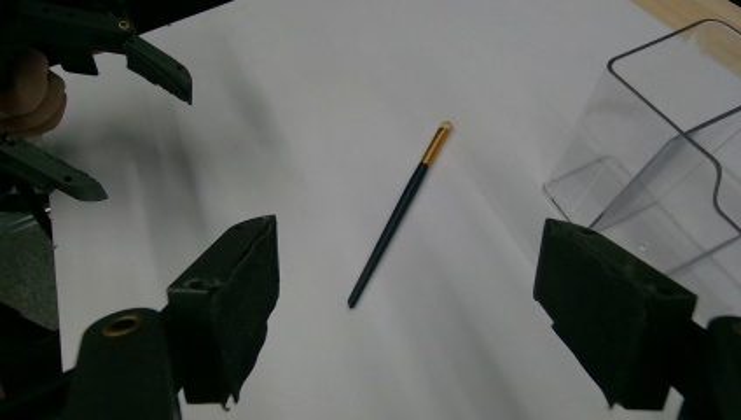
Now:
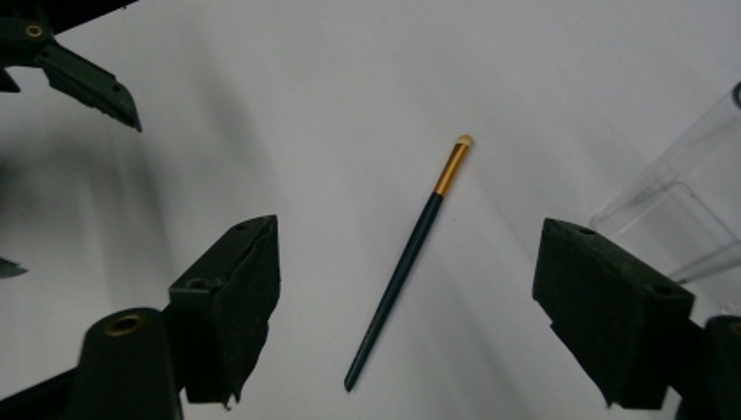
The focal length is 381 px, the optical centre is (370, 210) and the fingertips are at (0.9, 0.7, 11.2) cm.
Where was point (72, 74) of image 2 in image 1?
[149, 56]
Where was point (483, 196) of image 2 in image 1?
[460, 171]
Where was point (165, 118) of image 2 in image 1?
[200, 109]
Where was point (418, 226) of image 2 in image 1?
[406, 191]
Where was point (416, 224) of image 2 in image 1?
[403, 192]
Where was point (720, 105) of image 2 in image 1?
[605, 76]
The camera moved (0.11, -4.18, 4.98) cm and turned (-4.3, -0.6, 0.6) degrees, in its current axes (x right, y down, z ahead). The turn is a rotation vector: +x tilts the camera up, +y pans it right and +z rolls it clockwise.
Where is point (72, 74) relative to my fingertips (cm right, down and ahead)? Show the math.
In image 1: (149, 56)
Lens distortion: small
Corrected for the turn = (149, 56) rotated by (4.3, 0.6, -0.6) degrees = (145, 25)
Parallax in x = 145 − 72 = 73 px
Pixels from centre = 145 − 370 = -225 px
Depth = (focal length × move right − pixels from centre × move ahead) / parallax = (381 × 0.11 − (-225) × 4.98) / 73 = (41.91 − (-1120.5)) / 73 = 1162.41 / 73 = 15.9 cm
Right of the camera ≈ -12.6 cm
Down from the camera ≈ -5.7 cm
From the fingertips = (right, down, depth) − fingertips = (-12.6, -5.7, 15.9) − (0.9, 0.7, 11.2) = (-13.5, -6.4, 4.7) cm
Between the fingers? no
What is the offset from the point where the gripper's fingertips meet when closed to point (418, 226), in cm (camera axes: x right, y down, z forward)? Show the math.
In image 1: (406, 191)
Lens distortion: small
Corrected for the turn = (406, 191) rotated by (4.3, 0.6, -0.6) degrees = (410, 162)
Parallax in y = 162 − 226 = -64 px
Pixels from centre = 162 − 210 = -48 px
Depth = (focal length × move down − pixels from centre × move ahead) / parallax = (381 × (-4.18) − (-48) × 4.98) / (-64) = (-1592.58 − (-239.04)) / (-64) = -1353.54 / (-64) = 21.1 cm
Right of the camera = (x − centre x) × depth / focal length = (418 − 370) × 21.1 / 381 = 2.7 cm
Down from the camera = (y − centre y) × depth / focal length = (226 − 210) × 21.1 / 381 = 0.9 cm
From the fingertips = (right, down, depth) − fingertips = (2.7, 0.9, 21.1) − (0.9, 0.7, 11.2) = (1.8, 0.2, 9.9) cm
Between the fingers? no
